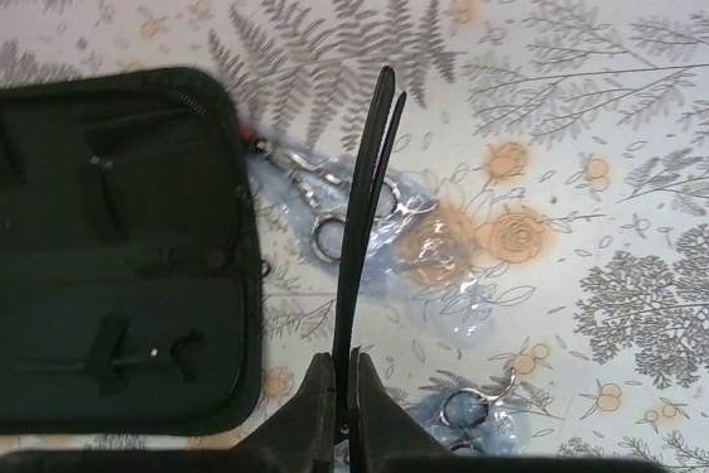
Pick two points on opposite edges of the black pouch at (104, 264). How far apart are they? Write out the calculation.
Physical size ≈ 18.9 cm
Edge pixels: (104, 77), (104, 432)
Size in pixels = 432 − 77 = 355 px
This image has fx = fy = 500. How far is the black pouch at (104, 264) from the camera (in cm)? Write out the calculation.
Depth = focal length × physical size / size in pixels = 500 × 18.9 / 355 = 26.6 cm
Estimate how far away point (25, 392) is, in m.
0.281
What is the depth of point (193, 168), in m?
0.258
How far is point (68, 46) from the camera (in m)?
0.282
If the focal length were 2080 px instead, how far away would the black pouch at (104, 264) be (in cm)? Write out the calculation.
Depth = focal length × physical size / size in pixels = 2080 × 18.9 / 355 = 110.7 cm
